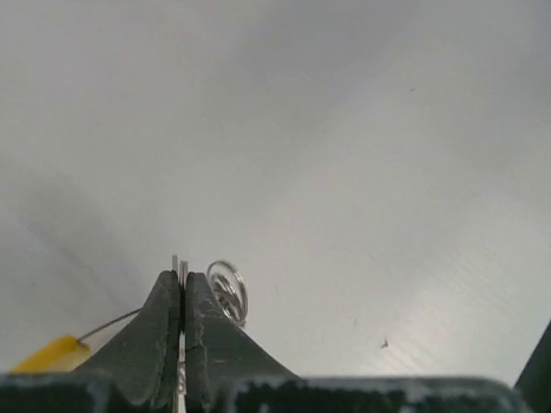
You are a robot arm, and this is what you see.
Query: Quick one: the spot at pixel 467,98 nearer the lens than the spot at pixel 113,287? True or false?
Result: false
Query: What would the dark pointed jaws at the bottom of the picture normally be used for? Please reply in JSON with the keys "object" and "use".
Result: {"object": "gripper jaws", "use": "grasping and holding things"}
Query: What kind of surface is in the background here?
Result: It is a plain, smooth, whitish-grey surface with a few small specks on it.
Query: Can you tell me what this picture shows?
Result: Dark gripper jaws reach in from the bottom of the view near a shiny looped piece of metal wire, with something yellow at the lower left and a mostly bare pale surface beyond.
